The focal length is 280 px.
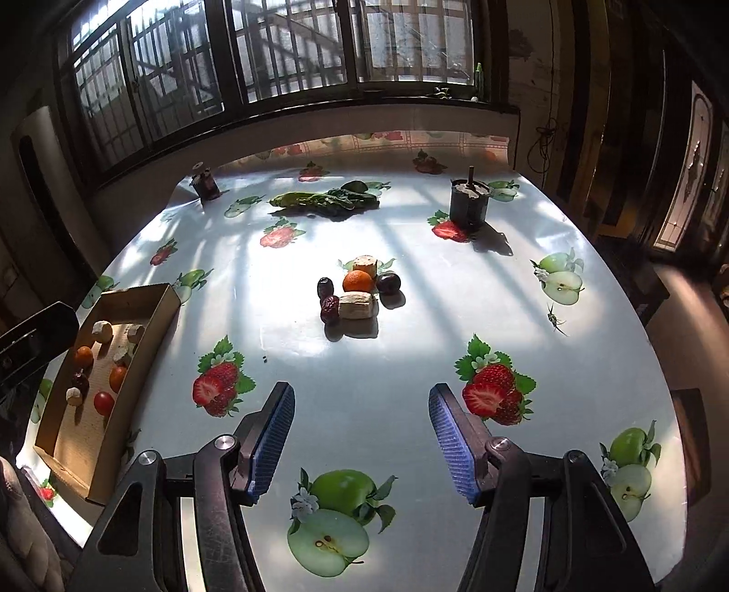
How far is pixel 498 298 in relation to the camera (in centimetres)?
29.1

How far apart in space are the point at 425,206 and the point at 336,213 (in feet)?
0.496

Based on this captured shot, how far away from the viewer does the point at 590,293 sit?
255mm

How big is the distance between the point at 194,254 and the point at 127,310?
0.157 metres

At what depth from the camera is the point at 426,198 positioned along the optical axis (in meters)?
0.457

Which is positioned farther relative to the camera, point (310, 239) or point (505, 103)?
point (505, 103)

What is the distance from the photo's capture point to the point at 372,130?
3.447 feet

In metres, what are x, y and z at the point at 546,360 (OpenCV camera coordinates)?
(0.185, 0.046, 0.231)

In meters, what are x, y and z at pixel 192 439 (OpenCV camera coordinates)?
(-0.159, 0.119, 0.212)

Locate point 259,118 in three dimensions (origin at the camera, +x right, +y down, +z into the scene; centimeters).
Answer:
(-46.8, -91.0, 100.5)

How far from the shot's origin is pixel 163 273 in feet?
1.314

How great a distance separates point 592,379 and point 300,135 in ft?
4.381

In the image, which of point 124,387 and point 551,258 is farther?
point 551,258

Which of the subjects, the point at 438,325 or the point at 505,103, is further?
the point at 505,103

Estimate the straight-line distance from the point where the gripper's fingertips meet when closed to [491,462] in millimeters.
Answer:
73

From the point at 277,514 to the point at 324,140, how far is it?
0.701 meters

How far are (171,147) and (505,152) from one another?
155.8cm

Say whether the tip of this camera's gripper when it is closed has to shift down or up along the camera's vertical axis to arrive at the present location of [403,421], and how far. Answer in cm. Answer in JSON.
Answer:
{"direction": "down", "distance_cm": 5.1}

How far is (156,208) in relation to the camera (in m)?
1.293

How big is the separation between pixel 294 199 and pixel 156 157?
1.366 metres

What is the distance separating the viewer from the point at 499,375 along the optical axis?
23.0 centimetres

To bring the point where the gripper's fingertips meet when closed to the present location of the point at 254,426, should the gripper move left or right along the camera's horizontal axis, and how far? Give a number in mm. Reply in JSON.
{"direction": "left", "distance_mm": 37}

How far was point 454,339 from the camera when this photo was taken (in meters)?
0.262

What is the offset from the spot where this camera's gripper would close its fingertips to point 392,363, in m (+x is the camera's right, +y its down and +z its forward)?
(0.029, 0.009, 0.124)

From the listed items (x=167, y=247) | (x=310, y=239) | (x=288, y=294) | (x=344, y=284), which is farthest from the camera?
(x=167, y=247)

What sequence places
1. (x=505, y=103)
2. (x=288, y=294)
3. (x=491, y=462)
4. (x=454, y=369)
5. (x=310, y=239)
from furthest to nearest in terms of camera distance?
(x=505, y=103) > (x=310, y=239) > (x=288, y=294) > (x=454, y=369) > (x=491, y=462)

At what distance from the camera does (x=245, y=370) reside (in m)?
0.261
